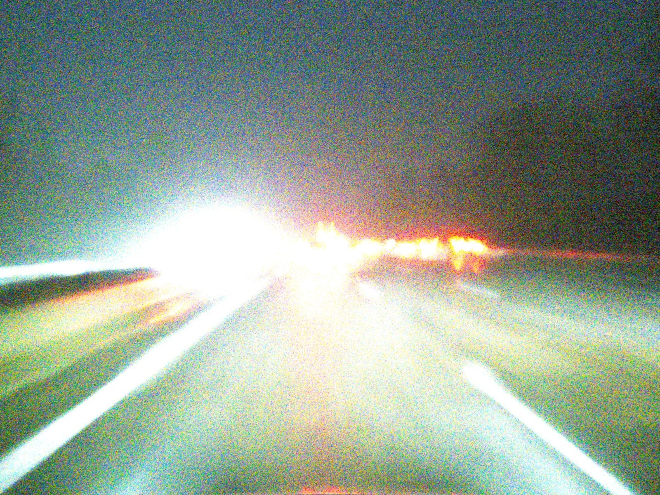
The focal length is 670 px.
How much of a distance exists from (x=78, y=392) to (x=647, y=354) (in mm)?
7513

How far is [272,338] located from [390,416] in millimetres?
4991

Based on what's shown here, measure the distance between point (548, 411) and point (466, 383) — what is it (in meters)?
1.36

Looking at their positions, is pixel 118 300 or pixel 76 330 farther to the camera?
pixel 118 300

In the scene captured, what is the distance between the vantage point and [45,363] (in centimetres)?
791

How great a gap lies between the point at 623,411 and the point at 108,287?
8.10 m

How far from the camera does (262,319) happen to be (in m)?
13.3

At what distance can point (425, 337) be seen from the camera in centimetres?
1082

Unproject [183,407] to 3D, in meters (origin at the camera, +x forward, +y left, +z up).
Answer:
(6.18, 1.35, -1.41)

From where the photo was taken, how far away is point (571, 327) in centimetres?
1235

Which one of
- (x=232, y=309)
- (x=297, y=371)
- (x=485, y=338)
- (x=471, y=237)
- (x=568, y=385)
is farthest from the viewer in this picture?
(x=471, y=237)

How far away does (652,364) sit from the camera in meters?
8.60

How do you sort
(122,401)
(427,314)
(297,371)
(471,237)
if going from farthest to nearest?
(471,237) → (427,314) → (297,371) → (122,401)

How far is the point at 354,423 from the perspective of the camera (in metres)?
5.79

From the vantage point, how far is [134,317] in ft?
39.6

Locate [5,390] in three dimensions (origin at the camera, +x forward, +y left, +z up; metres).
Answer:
(6.73, 3.29, -1.37)

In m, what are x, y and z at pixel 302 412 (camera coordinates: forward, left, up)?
(6.17, 0.25, -1.45)

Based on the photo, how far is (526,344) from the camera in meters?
10.4

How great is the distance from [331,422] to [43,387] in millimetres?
3344

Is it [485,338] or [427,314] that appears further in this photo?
[427,314]

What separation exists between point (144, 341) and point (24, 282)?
6.60ft

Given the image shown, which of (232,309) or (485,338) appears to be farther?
(232,309)

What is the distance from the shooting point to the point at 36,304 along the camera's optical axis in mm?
8127
